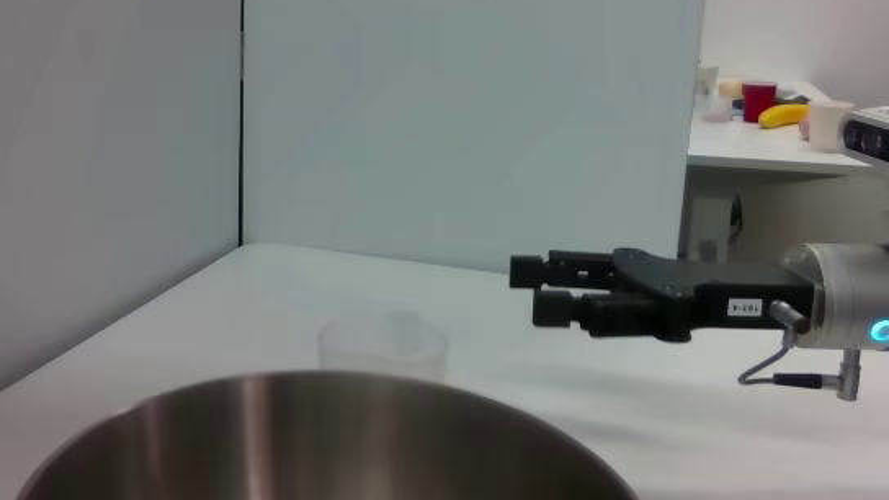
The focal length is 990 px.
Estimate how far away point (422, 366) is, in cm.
52.0
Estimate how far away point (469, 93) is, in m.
0.854
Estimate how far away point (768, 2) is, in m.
2.194
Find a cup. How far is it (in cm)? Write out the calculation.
Position in the image: (826, 111)
Edge pixels: (831, 102), (831, 151)
Apparent size = 151 - 102 = 49 px
Real size: about 8.7 cm
Depth = focal length * real size / apparent size = 990 * 8.7 / 49 = 175.8 cm
